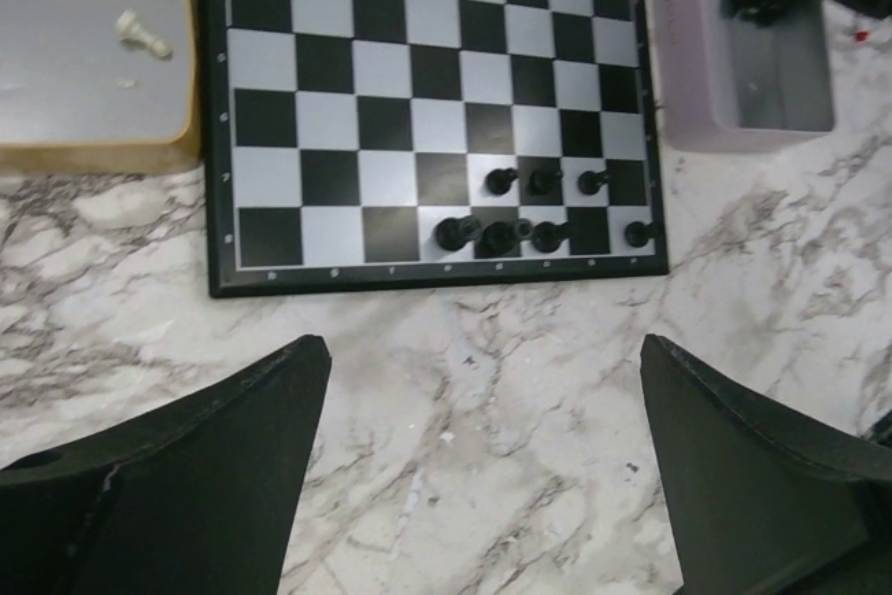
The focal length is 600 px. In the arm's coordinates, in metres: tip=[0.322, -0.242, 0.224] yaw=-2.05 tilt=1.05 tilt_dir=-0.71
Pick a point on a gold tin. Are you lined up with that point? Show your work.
Gold tin: pixel (62, 89)
Spot straight below the gripper: (357, 351)
Gap right in the image: about -0.150 m
Gap up in the image: about 0.128 m
Image right, in the arm's axes = (cos(yaw), sin(yaw)) = (cos(-2.05), sin(-2.05)) = (-0.461, -0.887)
Image up, in the arm's axes = (-sin(yaw), cos(yaw)) = (0.887, -0.461)
Move = gap right * image right + gap up * image up = -0.150 * (-0.461, -0.887) + 0.128 * (0.887, -0.461) = (0.183, 0.074) m
Goal = tip + move = (0.322, -0.242) + (0.183, 0.074) = (0.505, -0.168) m
Length of the move = sqrt(0.183^2 + 0.074^2) = 0.197 m
Lined up (within 0.02 m)? 0.197 >= 0.02, so no
